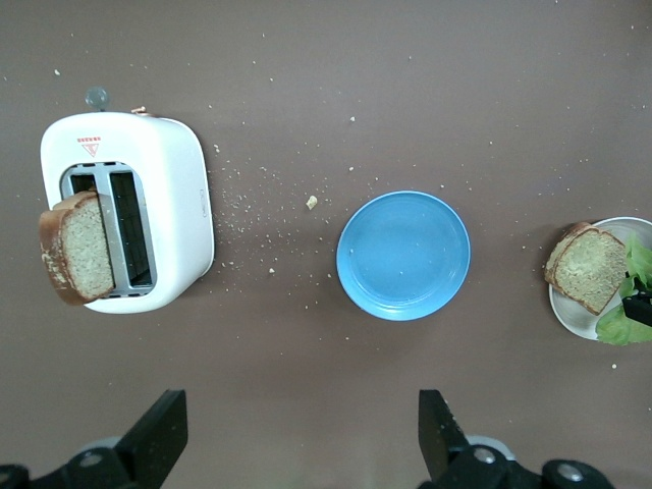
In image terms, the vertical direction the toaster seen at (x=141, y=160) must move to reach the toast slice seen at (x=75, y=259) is down.
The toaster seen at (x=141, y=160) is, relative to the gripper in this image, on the left.
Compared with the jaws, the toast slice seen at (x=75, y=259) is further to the left in the image.
